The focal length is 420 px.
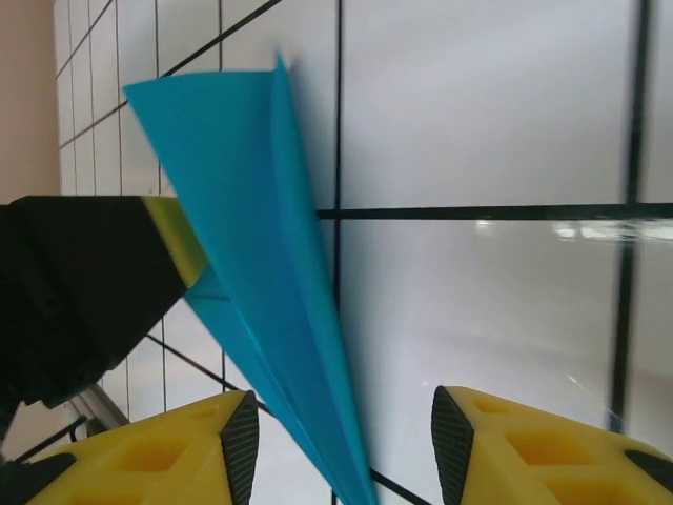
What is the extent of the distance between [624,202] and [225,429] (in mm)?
99

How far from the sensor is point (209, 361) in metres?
0.263

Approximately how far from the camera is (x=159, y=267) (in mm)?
143

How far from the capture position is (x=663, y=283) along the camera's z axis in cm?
9.1

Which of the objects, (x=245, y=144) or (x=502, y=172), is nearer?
(x=502, y=172)

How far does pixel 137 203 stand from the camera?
139 mm

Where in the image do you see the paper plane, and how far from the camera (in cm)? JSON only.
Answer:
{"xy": [276, 264], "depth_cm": 15.6}

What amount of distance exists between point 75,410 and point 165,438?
65.8 centimetres

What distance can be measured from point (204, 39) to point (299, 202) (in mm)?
154

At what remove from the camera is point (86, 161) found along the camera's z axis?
48.6 cm

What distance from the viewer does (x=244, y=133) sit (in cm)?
16.0

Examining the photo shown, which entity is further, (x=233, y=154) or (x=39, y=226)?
(x=233, y=154)

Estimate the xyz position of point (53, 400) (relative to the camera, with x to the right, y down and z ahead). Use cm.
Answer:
(-9.0, 4.5, 13.0)

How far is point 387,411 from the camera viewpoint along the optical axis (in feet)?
0.504

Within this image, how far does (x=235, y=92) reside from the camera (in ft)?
0.526

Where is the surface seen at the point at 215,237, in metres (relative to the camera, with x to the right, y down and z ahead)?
(-0.041, -0.007, 0.141)

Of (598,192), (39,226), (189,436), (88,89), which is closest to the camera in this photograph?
(189,436)

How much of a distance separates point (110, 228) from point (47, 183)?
0.627 metres
